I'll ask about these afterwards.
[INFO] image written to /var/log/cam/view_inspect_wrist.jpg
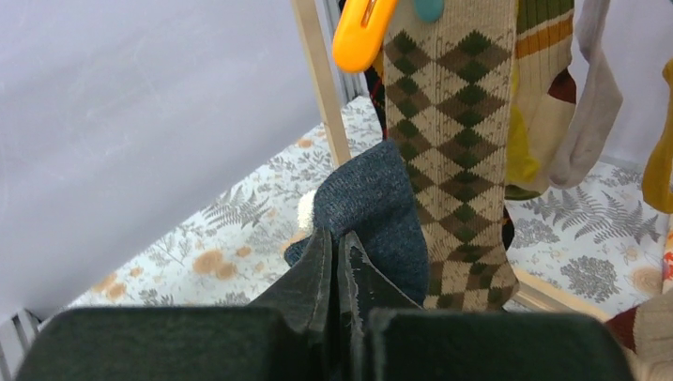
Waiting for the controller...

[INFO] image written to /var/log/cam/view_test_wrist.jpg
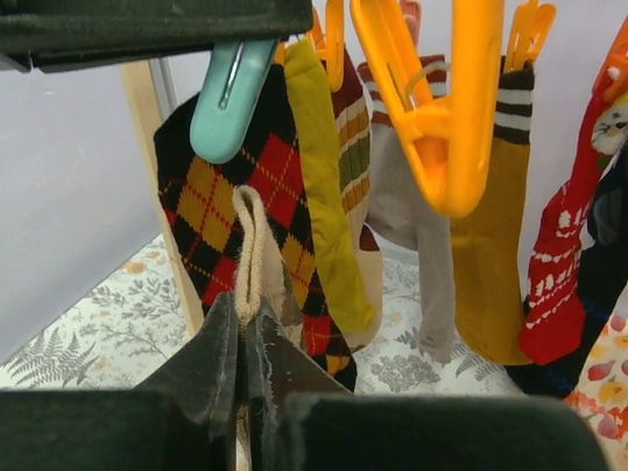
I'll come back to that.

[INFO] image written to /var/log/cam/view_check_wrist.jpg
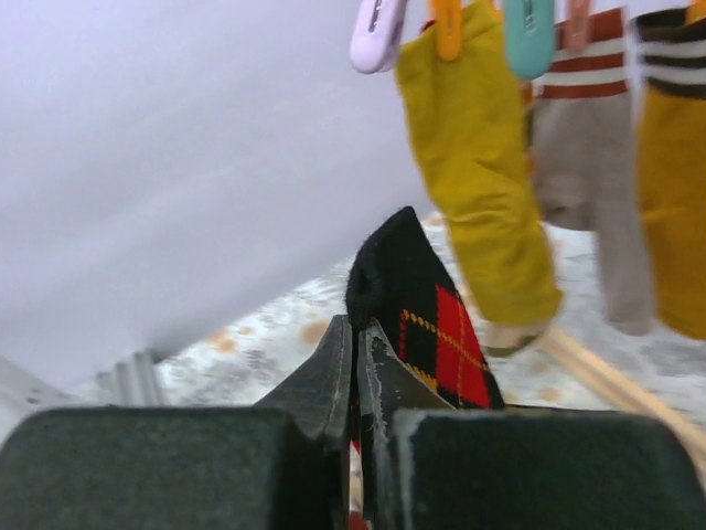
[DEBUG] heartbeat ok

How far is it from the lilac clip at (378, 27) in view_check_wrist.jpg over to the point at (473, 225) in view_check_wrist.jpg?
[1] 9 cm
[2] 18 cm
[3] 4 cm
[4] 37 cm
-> 2
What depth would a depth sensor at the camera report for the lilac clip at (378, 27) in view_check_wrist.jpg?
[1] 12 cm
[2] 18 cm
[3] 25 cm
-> 2
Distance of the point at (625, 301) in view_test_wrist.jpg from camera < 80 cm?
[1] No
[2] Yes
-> 2
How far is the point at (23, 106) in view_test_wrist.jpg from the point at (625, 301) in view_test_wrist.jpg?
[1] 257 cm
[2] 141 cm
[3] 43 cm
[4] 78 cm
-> 4
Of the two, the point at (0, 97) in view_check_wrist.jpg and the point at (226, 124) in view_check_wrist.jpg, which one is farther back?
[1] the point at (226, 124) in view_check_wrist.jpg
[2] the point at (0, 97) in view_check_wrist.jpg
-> 1
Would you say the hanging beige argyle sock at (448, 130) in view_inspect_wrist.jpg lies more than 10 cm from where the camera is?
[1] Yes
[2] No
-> 1
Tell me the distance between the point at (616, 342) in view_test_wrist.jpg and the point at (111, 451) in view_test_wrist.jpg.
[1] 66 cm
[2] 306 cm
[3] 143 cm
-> 1
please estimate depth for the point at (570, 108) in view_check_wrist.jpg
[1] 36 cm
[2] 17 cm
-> 1
